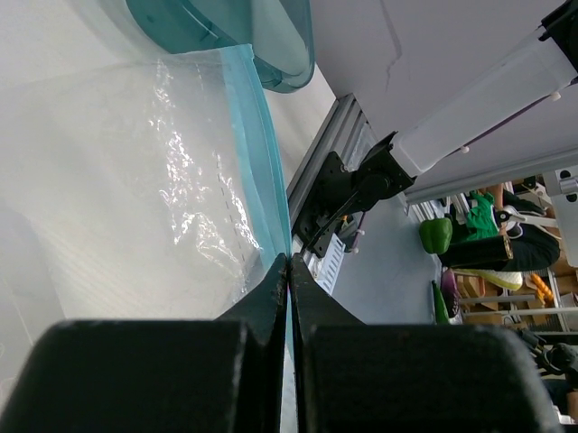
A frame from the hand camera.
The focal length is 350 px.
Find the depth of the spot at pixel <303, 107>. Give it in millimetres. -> approximately 591 millimetres
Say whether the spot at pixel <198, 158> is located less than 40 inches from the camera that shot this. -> yes
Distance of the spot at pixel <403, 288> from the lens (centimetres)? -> approximately 73.3 centimetres
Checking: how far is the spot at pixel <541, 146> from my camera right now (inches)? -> approximately 27.1 inches
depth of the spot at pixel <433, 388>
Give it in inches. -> approximately 1.2 inches
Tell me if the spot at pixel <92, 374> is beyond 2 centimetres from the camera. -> yes
